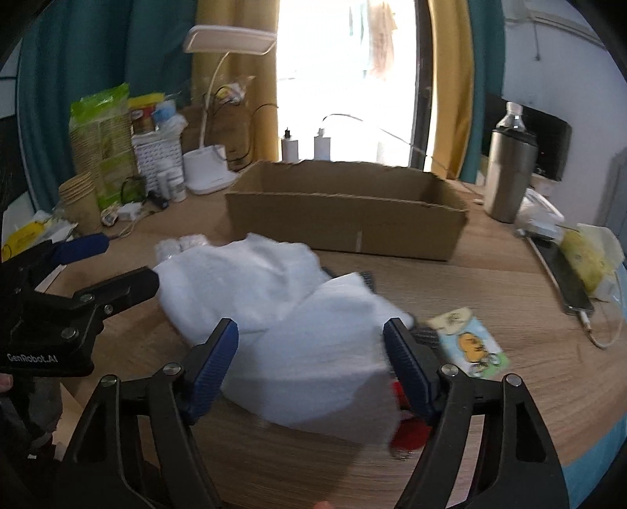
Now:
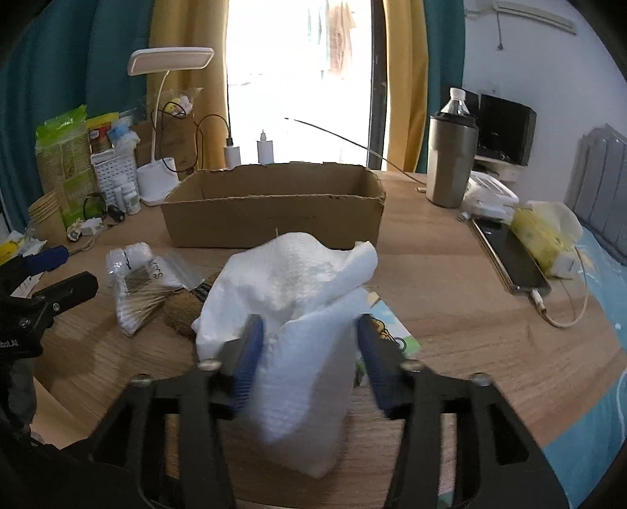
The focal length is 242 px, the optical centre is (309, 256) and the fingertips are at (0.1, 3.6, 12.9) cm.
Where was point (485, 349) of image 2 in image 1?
[547, 365]
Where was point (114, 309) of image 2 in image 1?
[162, 306]
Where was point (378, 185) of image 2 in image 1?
[455, 196]
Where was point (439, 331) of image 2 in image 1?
[513, 346]
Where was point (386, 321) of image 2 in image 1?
[482, 337]
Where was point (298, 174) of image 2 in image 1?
[370, 175]
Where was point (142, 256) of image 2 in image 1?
[201, 249]
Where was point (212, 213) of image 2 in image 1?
[283, 208]
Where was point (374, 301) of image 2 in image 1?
[468, 317]
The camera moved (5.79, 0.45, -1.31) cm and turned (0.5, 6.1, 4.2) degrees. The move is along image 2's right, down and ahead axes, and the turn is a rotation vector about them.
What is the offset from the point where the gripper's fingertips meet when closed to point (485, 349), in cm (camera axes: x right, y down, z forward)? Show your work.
Same point in image 1: (547, 365)
Lens distortion: too large to triangulate
Estimated depth ≈ 15.6 cm
Right of the camera ≈ 15.1 cm
Down from the camera ≈ 8.0 cm
From the fingertips = (right, down, depth) - fingertips = (15.1, 8.0, 15.6) - (0.1, 3.6, 12.9) = (15.0, 4.4, 2.7) cm
Would the fingertips close on that exact spot? no
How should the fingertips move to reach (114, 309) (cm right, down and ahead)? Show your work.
Same point in image 1: (162, 306)
Lens distortion: too large to triangulate
Estimated depth ≈ 19.5 cm
Right of the camera ≈ -21.3 cm
Down from the camera ≈ 5.8 cm
From the fingertips = (right, down, depth) - fingertips = (-21.3, 5.8, 19.5) - (0.1, 3.6, 12.9) = (-21.4, 2.2, 6.6) cm
Would the fingertips close on that exact spot? no
